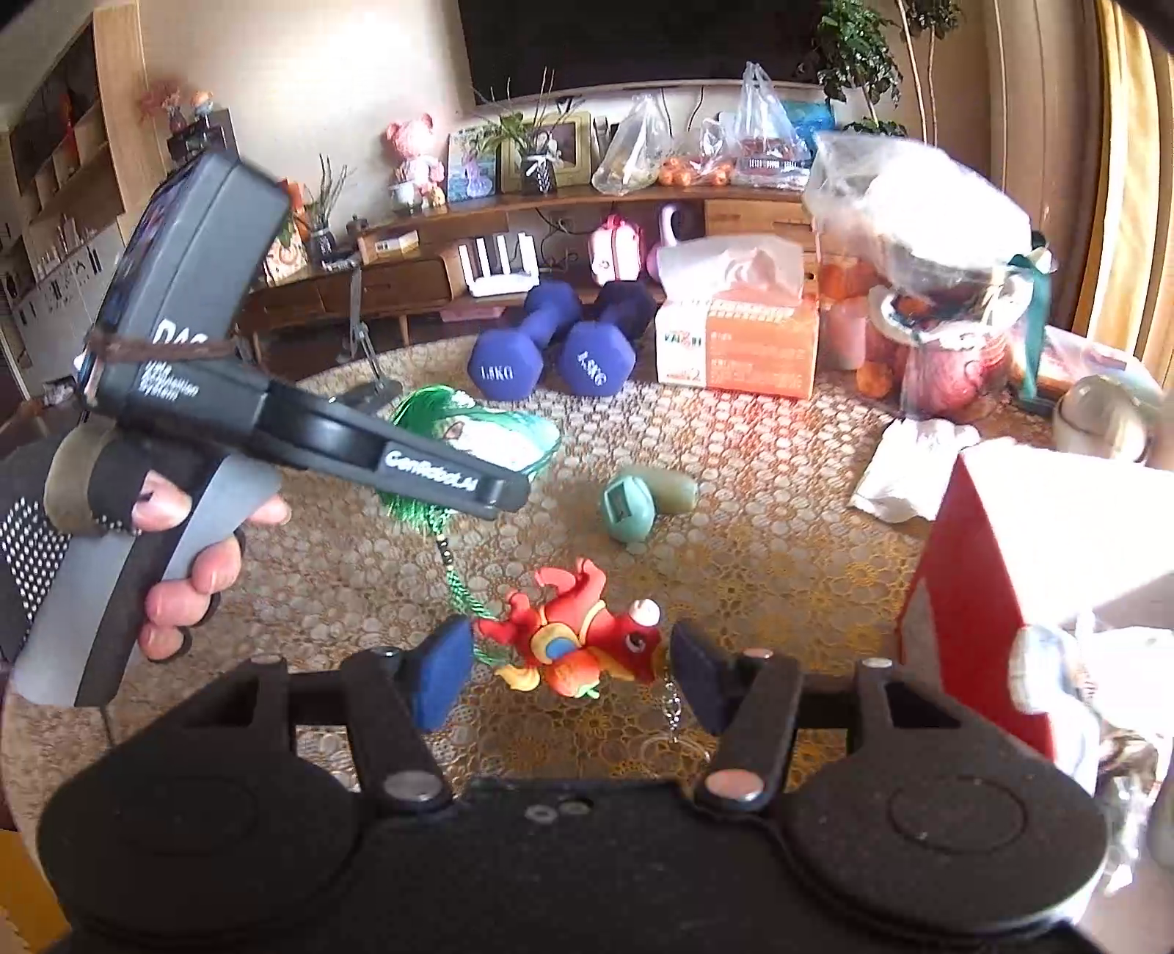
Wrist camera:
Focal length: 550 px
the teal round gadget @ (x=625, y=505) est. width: 3.0cm
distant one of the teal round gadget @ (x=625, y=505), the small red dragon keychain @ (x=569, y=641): the teal round gadget
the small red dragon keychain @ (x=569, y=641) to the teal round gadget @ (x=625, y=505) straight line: 18.2cm
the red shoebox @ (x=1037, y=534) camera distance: 14.1cm
